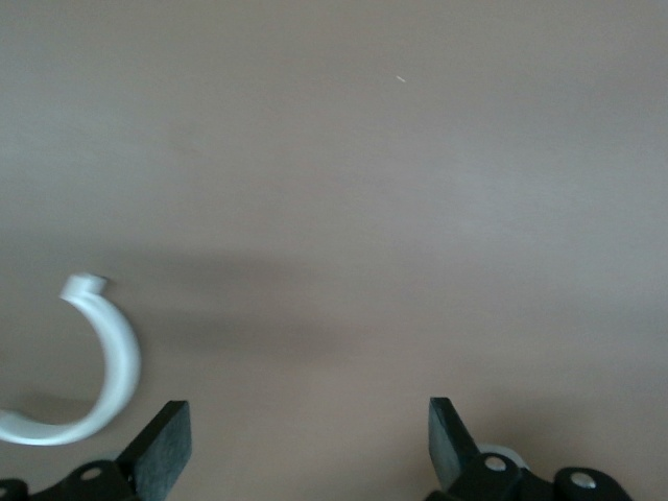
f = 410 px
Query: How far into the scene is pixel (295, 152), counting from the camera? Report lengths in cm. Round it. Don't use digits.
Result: Thirty-nine centimetres.
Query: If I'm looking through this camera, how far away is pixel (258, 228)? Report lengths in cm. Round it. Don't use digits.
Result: Forty centimetres.
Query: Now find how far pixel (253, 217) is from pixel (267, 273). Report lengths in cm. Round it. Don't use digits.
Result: Six centimetres.
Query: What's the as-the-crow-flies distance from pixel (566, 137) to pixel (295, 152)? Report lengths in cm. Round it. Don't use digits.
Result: Twenty-seven centimetres.
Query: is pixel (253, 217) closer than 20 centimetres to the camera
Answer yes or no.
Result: No.
